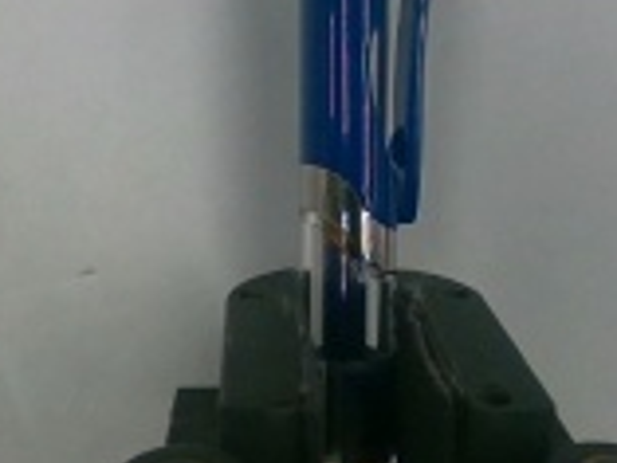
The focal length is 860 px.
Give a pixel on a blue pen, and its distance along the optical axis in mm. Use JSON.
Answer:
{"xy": [363, 60], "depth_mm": 87}

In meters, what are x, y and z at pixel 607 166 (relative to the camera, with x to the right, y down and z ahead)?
(0.042, -0.009, 0.124)

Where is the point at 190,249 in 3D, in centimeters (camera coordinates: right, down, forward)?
(-1.6, 0.2, 11.5)

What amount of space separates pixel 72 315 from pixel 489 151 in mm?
62

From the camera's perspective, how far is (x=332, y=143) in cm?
8.8

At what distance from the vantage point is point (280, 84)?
0.383ft

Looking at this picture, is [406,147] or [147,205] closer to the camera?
[406,147]

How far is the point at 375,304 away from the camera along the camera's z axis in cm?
9.0

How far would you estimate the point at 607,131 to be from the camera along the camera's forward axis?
0.124m

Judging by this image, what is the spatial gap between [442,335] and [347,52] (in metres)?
0.030

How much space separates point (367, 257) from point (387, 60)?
20mm

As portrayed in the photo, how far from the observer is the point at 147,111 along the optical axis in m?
0.114

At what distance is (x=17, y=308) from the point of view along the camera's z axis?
112 millimetres

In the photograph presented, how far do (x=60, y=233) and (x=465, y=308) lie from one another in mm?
55

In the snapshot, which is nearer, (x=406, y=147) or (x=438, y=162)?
(x=406, y=147)

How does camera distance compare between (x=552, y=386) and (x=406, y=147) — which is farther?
(x=552, y=386)

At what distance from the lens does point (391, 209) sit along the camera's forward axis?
0.090 m

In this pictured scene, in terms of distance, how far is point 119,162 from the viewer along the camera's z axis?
0.114 m
